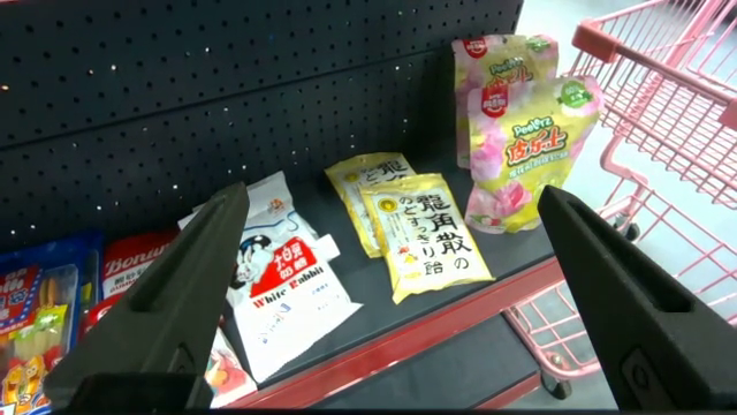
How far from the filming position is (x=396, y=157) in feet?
2.050

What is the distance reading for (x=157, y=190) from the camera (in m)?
0.513

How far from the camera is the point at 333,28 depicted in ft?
1.553

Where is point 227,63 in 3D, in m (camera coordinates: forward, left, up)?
(0.446, 0.166, 0.179)

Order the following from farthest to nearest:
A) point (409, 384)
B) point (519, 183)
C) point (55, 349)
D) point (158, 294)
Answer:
point (409, 384)
point (519, 183)
point (55, 349)
point (158, 294)

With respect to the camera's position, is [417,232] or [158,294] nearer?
[158,294]

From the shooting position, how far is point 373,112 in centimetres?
58.3

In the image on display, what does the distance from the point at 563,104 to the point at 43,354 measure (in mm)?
636

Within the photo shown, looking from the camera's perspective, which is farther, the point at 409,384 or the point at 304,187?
the point at 409,384

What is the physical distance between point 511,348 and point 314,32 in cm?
74.2

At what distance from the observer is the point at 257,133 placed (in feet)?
1.710

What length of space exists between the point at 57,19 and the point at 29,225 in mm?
260

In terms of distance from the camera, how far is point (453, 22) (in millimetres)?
542

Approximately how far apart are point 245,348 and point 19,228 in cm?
32.7

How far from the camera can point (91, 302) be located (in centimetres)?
43.8

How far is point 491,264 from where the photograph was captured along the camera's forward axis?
19.82 inches

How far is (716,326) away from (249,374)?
0.413 meters

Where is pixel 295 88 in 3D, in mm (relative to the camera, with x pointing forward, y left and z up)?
(502, 96, 168)

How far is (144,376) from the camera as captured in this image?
0.062 meters

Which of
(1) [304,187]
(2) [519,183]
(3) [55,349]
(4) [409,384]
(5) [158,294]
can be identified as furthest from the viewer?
(4) [409,384]

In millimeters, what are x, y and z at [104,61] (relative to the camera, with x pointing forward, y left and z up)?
(391, 275, 160)

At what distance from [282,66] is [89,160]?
25.9cm
